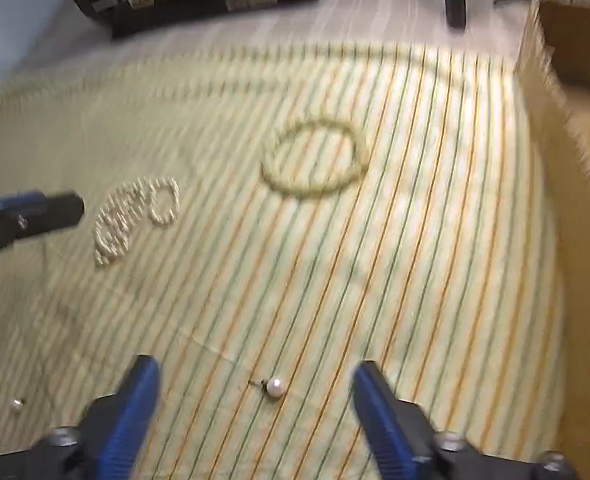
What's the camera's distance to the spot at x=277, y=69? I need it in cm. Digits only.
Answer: 25.4
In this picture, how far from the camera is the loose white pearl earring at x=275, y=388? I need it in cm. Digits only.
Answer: 16.4
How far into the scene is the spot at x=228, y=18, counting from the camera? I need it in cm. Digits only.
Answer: 30.9
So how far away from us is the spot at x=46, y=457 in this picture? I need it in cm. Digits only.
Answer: 5.6
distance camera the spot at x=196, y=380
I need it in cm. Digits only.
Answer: 17.5
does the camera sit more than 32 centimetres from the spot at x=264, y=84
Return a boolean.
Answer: False
